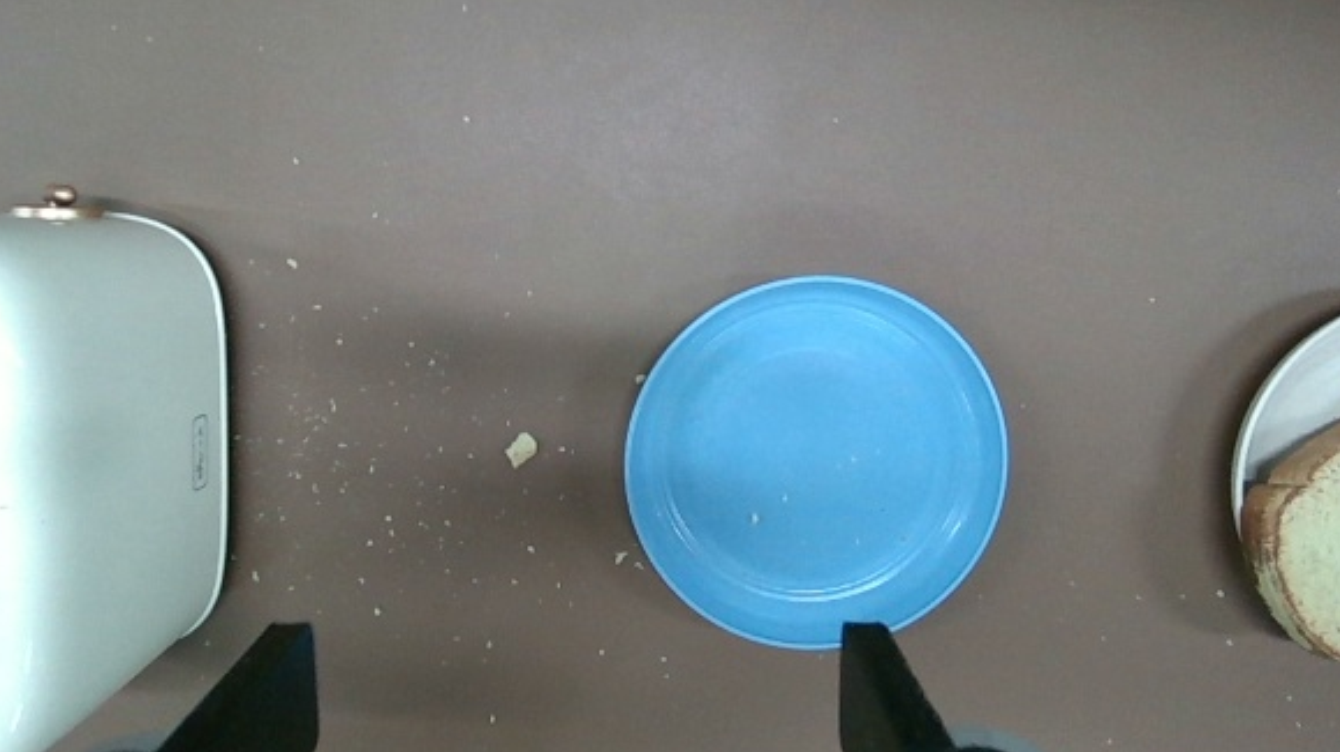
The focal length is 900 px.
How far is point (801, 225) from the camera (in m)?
0.475
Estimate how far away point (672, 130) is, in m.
0.470
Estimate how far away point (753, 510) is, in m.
0.483
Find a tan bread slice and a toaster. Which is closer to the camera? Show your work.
Tan bread slice: at (1306, 519), depth ≈ 45.1 cm
Toaster: at (56, 327), depth ≈ 34.2 cm
Compare the depths: 34.2 < 45.1
Closer: toaster
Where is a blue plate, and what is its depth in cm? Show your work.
Pixel: (818, 456)
Endpoints: (631, 515), (997, 407)
Size in the image = √((997 - 631)² + (515 - 407)²) = 382 px
Real size ≈ 19.9 cm
Distance = focal length × real size / size in the image = 900 × 19.9 / 382 = 46.9 cm
